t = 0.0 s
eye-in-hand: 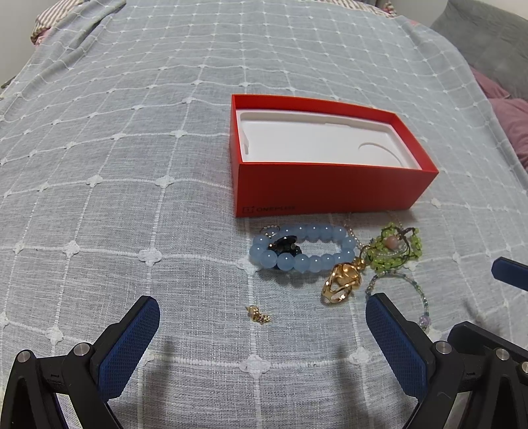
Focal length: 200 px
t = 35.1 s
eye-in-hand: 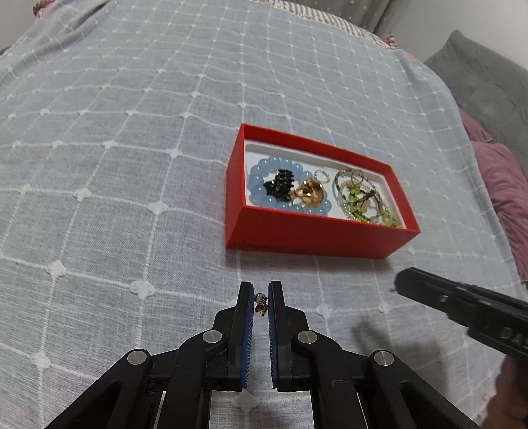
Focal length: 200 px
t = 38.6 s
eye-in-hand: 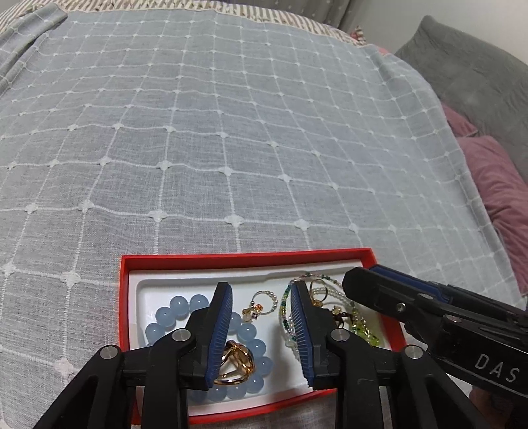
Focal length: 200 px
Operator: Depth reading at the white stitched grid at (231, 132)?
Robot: 32 centimetres or so.
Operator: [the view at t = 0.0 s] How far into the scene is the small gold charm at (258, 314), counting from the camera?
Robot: Depth: 15 centimetres.
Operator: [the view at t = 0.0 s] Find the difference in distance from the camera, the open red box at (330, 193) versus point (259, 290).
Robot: Depth difference is 3 centimetres.
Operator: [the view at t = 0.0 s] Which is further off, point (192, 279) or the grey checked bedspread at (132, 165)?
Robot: The grey checked bedspread at (132, 165) is deeper.
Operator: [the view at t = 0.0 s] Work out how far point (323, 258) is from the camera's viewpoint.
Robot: About 16 centimetres from the camera.
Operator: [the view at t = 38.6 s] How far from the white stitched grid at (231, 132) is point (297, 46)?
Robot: I get 45 centimetres.
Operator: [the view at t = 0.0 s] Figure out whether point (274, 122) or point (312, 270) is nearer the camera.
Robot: Pretty sure it's point (312, 270).
